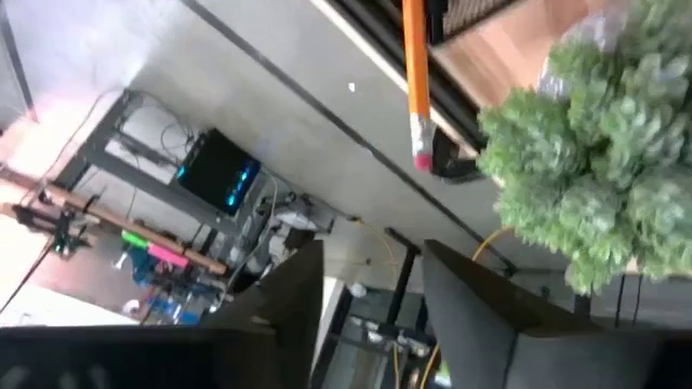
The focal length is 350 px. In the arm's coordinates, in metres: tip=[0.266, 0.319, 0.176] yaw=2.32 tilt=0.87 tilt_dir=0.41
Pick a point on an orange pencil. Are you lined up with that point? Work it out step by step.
Orange pencil: at (414, 76)
Spot straight below the gripper: (421, 149)
Gap right in the image: about -0.010 m
Gap up in the image: about 0.012 m
Image right, in the arm's axes = (cos(yaw), sin(yaw)) = (cos(2.32), sin(2.32)) = (-0.681, 0.732)
Image up, in the arm's axes = (-sin(yaw), cos(yaw)) = (-0.732, -0.681)
Move = gap right * image right + gap up * image up = -0.010 * (-0.681, 0.732) + 0.012 * (-0.732, -0.681) = (-0.002, -0.015) m
Target = tip + move = (0.266, 0.319) + (-0.002, -0.015) = (0.264, 0.304) m
Length of the move = sqrt((-0.002)^2 + (-0.015)^2) = 0.015 m
Lined up (within 0.02 m)? 0.015 < 0.02, so yes
